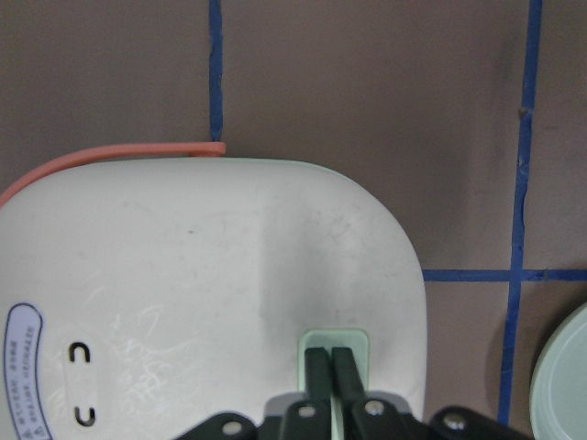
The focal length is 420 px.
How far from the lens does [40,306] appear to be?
0.156 meters

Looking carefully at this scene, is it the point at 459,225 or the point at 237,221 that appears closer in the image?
the point at 237,221

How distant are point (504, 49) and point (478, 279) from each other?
182 mm

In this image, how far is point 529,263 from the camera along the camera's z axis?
0.347 m

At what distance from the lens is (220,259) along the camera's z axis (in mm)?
155

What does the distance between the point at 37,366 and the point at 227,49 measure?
249mm

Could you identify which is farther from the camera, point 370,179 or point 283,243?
point 370,179

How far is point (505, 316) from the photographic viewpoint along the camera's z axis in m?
0.354

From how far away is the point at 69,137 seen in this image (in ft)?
1.075

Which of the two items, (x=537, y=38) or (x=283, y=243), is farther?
(x=537, y=38)

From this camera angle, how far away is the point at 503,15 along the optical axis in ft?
1.048

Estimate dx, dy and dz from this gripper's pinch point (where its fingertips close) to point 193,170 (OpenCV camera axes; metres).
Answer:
(-0.052, -0.078, 0.006)

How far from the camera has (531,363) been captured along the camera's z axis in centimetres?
36.0

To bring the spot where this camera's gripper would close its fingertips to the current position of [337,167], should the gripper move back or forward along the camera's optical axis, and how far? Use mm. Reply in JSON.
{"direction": "forward", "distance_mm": 175}

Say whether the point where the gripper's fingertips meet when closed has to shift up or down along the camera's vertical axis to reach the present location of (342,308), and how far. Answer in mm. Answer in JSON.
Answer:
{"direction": "up", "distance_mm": 26}

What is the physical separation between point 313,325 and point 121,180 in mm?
91

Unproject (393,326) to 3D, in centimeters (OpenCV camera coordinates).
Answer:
(3.6, 4.2, 16.3)

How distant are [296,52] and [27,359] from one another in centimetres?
26.2

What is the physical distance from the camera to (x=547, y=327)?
0.355 m

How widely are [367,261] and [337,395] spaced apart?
4.8 centimetres

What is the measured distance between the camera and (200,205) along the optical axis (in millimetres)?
156

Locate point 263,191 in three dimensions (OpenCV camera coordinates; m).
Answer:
(-0.013, -0.010, 0.159)

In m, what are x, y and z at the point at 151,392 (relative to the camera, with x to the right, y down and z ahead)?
(-0.055, 0.066, 0.159)

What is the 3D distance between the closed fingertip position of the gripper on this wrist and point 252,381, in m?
0.028

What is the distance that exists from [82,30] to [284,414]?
12.71 inches
